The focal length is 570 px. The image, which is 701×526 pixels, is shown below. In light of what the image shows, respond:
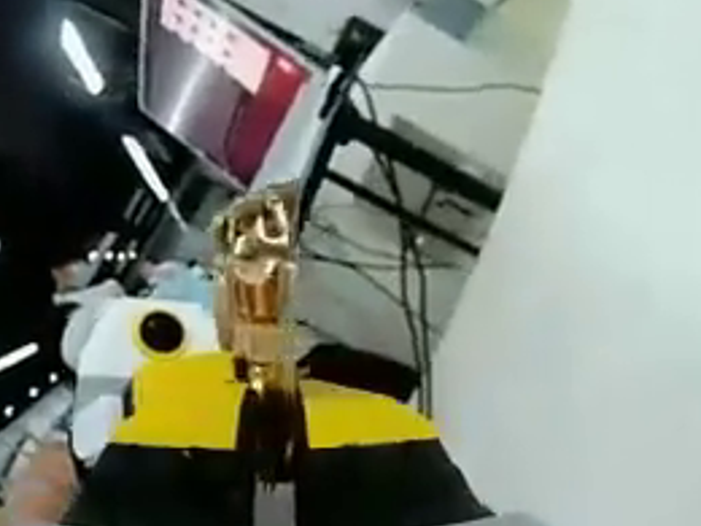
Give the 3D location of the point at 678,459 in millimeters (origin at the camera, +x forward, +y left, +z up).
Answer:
(208, -142, -92)

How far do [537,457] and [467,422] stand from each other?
0.090 metres

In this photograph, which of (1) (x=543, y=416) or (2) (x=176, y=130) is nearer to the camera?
(1) (x=543, y=416)

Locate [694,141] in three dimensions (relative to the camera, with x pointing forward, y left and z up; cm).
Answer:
(28.3, -20.2, 5.7)

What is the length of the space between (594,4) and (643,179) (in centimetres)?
25.5

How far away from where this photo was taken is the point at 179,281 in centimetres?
71.4

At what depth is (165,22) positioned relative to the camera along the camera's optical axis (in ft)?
1.967

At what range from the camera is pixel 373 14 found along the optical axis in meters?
4.464

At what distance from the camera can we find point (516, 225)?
46.2cm

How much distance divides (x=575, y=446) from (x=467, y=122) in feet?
6.259

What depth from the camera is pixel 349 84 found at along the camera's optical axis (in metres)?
0.529

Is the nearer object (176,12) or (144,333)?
(144,333)

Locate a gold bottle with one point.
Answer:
(260, 276)

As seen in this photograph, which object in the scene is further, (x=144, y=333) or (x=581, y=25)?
(x=581, y=25)

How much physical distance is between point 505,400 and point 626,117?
20.9 cm

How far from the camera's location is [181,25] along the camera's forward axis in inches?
23.11

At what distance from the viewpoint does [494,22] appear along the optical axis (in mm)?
3548

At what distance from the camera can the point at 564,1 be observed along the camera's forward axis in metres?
2.511
